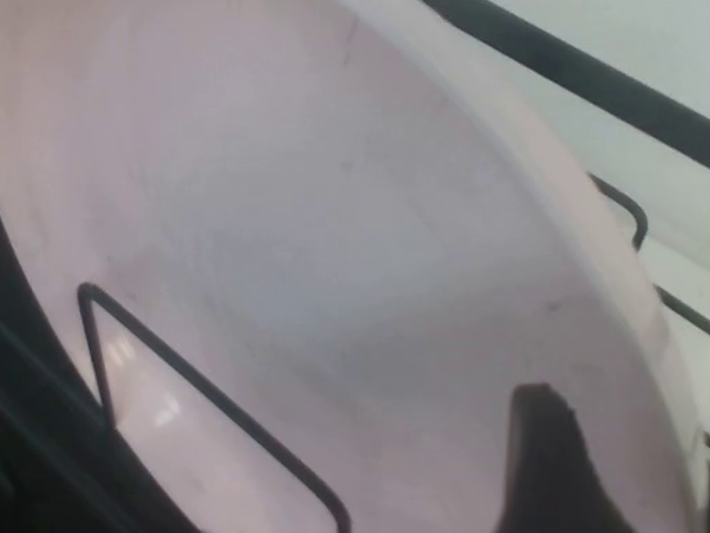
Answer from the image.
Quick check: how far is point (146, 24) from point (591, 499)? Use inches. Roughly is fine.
~5 inches.
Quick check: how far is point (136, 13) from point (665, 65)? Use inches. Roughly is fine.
~8 inches.
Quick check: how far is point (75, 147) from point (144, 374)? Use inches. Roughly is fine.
~3 inches.
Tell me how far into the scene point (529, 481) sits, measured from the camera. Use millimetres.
~86 millimetres.
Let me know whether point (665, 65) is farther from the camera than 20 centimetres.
Yes.
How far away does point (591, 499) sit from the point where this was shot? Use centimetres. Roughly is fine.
~8 centimetres.
